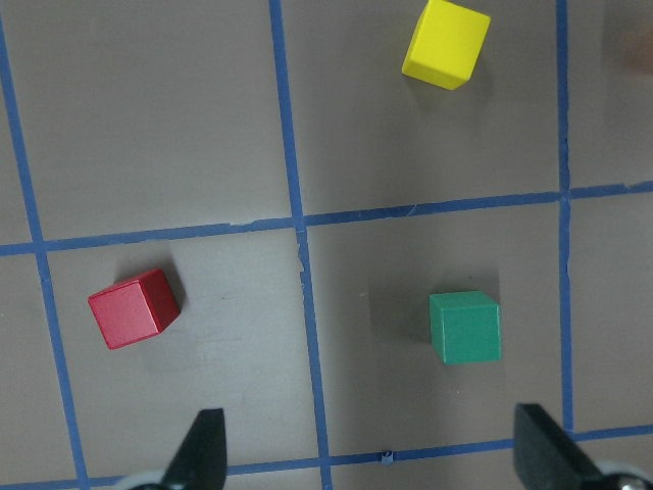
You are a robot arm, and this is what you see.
Operator: A point further along the ray from the green block seen at x=465, y=319 past the red block seen at x=135, y=310 lies on which side of the red block seen at x=135, y=310, right or left?
[A] right [B] left
Robot: [B] left
Operator: Drag the yellow cube seen at x=450, y=31 horizontally toward the nearest side edge of the frame. Which of its sides is at the front, left or right?
[A] right [B] left
Robot: [A] right
Operator: With the camera turned upside down around its lens axis, which side of the red block seen at x=135, y=310 would the green block seen at x=465, y=319 be on, right or left?
[A] left [B] right
Robot: [A] left
